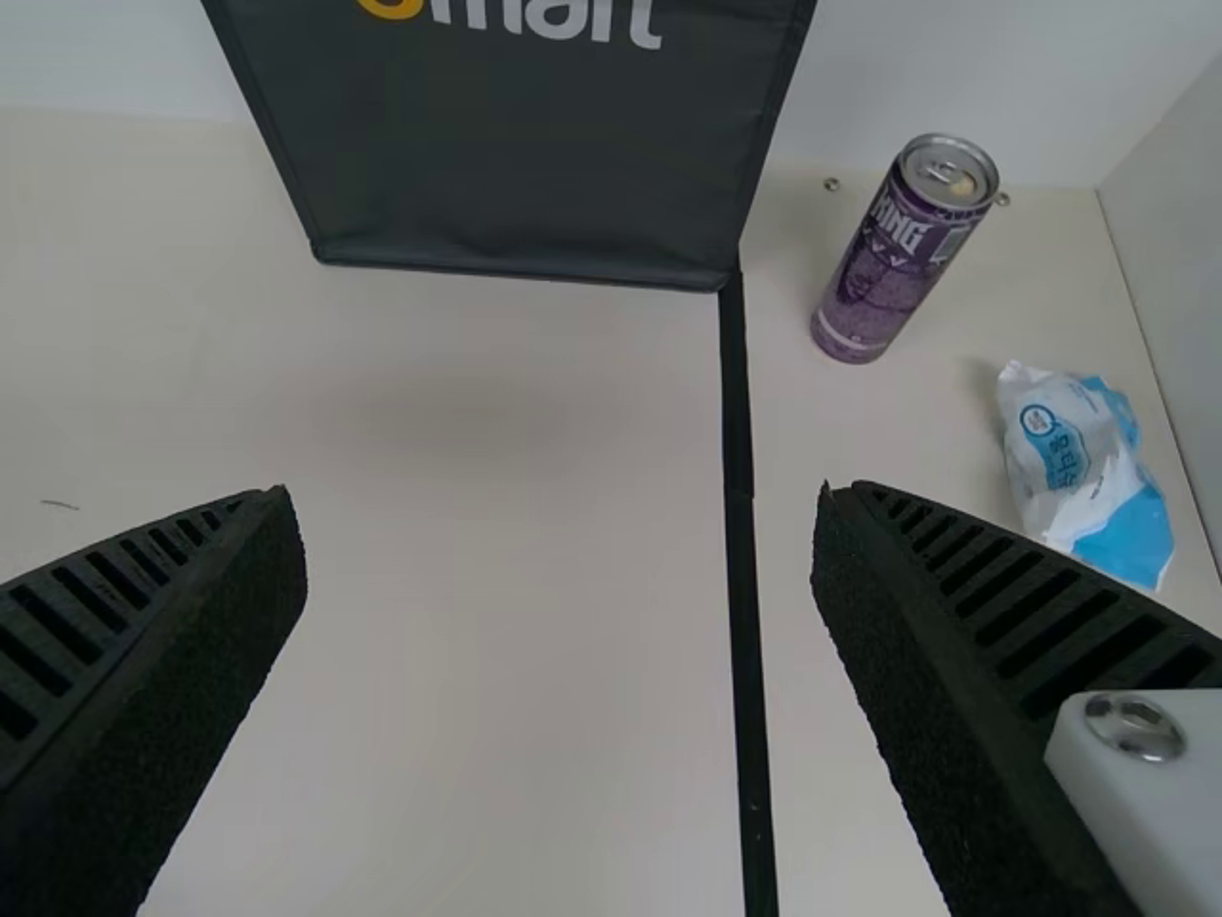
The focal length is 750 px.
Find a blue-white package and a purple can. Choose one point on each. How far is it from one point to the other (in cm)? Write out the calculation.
Blue-white package: at (1089, 497), depth: about 43.0 cm
Purple can: at (936, 195), depth: about 39.4 cm
Difference across the image: about 19.2 cm
Depth difference = 43.0 - 39.4 = 3.6 cm
Distance = sqrt(difference across the image^2 + depth difference^2) = sqrt(19.2^2 + 3.6^2) = 19.5 cm
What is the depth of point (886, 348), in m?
0.520
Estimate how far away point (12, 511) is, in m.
0.439
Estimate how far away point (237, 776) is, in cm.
38.8
